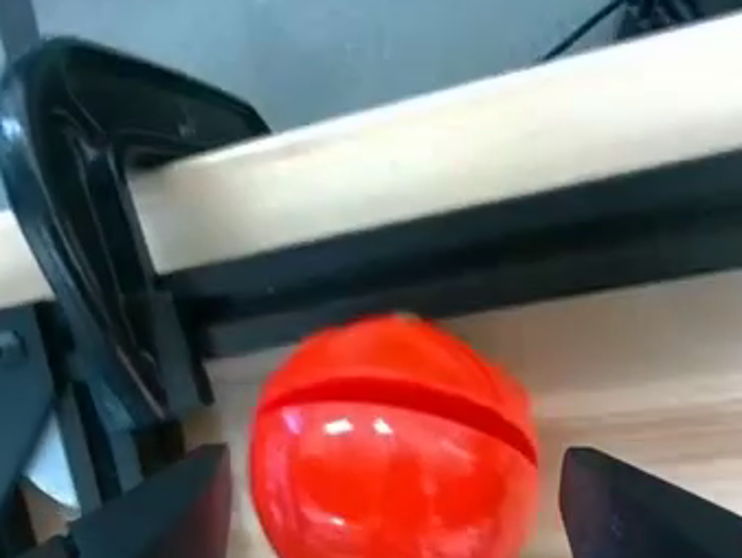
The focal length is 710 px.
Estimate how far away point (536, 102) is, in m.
0.142
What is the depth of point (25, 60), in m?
0.142
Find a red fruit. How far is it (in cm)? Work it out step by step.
Location: (391, 460)
Opposite edges: (249, 461), (536, 461)
Size in pixels = 536 − 249 = 287 px
Physical size ≈ 5.0 cm
Depth = focal length × physical size ÷ size in pixels = 710 × 5.0 ÷ 287 = 12.4 cm
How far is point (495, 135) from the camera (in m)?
0.146
